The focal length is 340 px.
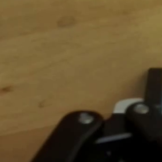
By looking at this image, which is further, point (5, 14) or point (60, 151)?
point (5, 14)

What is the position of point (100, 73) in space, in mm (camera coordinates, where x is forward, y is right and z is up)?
(166, 9, 4)

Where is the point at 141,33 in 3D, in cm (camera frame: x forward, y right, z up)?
(15.1, 2.7, 2.1)

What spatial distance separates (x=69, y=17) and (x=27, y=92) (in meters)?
0.047

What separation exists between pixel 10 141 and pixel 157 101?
9.6 cm

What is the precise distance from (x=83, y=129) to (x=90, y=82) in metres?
0.059

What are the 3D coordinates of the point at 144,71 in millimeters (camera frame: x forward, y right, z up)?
(161, 29, 4)

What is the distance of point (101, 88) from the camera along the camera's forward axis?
0.171 m

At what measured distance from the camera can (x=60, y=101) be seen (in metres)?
0.179

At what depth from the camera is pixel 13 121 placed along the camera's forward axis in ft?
0.624

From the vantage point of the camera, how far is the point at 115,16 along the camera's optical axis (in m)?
0.149

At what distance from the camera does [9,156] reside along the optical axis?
20.4cm

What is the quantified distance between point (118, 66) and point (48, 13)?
1.53 inches

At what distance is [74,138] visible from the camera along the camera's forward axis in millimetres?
109

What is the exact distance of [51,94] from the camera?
0.177 metres

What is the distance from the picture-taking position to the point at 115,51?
158mm

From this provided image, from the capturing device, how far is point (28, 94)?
179 millimetres

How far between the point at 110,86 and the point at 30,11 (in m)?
0.050
